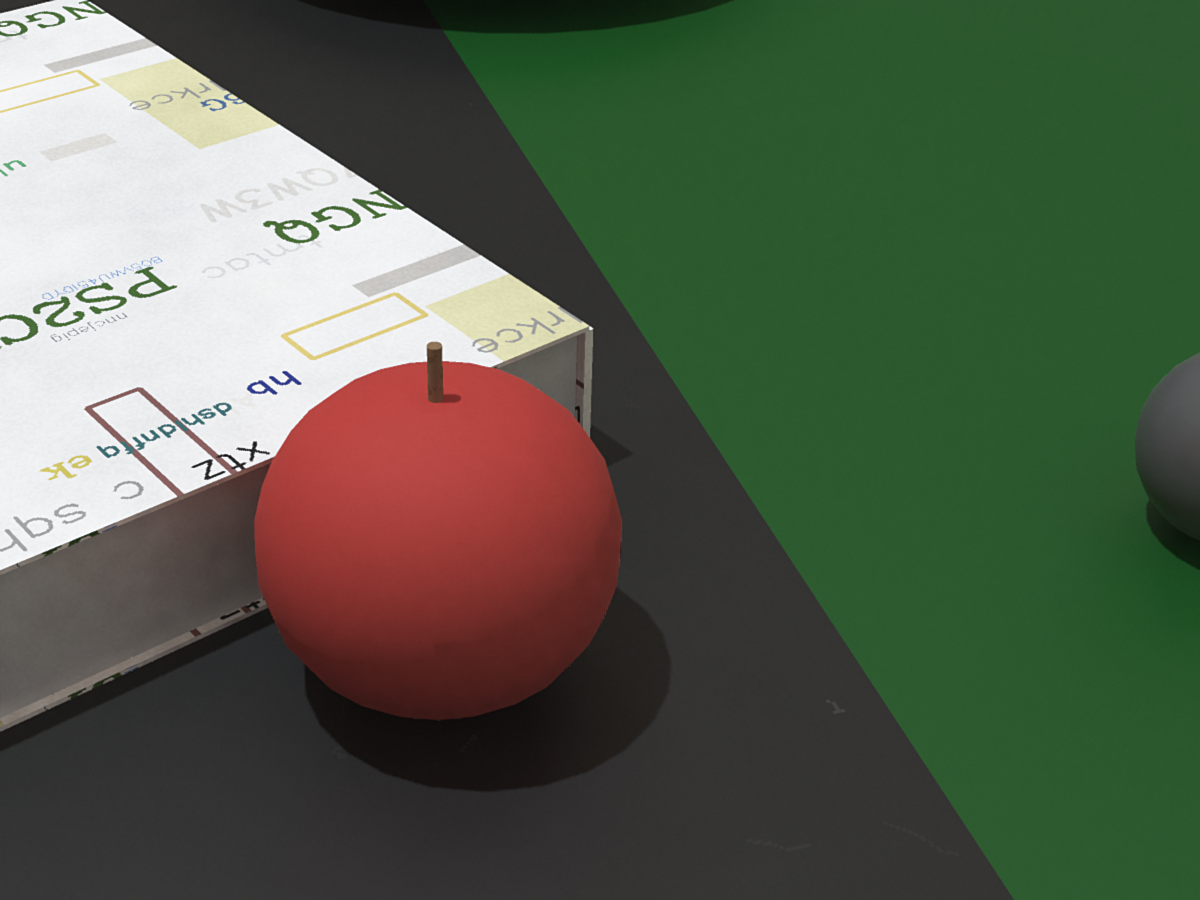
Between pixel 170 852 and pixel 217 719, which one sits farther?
pixel 217 719

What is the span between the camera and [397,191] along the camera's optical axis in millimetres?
485

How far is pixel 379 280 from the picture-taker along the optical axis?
15.09 inches

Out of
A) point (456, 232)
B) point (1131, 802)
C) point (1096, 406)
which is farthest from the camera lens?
point (456, 232)

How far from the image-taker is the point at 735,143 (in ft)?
1.688

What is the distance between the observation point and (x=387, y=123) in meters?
0.518

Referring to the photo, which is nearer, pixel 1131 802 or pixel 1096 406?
pixel 1131 802

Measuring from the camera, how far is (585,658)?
34.0 cm

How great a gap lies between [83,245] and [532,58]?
0.201 m

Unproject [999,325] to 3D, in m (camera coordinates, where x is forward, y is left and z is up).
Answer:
(0.440, -0.093, 0.029)

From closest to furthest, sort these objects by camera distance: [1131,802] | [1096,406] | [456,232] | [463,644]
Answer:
[463,644]
[1131,802]
[1096,406]
[456,232]

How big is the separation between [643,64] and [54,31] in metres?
0.170

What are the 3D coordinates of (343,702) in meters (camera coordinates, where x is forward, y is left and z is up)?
(0.329, 0.045, -0.044)

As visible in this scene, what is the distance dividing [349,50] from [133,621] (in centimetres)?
27.1

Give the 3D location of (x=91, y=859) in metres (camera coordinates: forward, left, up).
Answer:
(0.297, 0.080, -0.065)

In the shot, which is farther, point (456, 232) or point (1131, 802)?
point (456, 232)

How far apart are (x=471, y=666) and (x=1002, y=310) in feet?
0.654

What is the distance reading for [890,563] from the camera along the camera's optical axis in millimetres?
365

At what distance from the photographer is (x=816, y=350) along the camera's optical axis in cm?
42.8

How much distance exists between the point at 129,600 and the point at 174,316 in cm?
6.7

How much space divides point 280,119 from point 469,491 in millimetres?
255

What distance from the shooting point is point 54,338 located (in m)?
0.362

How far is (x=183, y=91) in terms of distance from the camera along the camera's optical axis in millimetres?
455
